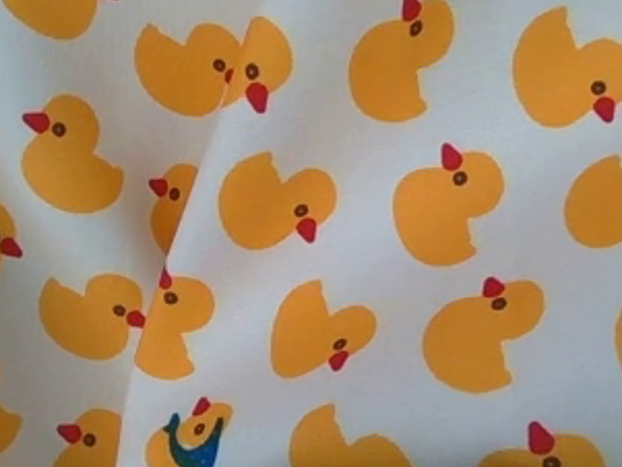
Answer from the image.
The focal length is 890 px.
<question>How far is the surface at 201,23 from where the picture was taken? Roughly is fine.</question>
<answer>0.14 metres</answer>
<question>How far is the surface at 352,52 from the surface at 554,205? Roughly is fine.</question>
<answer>0.04 metres</answer>
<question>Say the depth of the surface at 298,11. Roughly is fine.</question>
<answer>0.13 metres</answer>
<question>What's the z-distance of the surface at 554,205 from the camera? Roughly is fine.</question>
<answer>0.12 metres</answer>
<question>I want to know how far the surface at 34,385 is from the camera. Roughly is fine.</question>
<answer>0.14 metres</answer>
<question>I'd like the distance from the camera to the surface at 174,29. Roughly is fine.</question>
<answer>0.14 metres</answer>
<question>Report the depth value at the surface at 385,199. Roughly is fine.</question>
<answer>0.13 metres</answer>
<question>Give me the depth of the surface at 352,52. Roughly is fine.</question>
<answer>0.13 metres</answer>
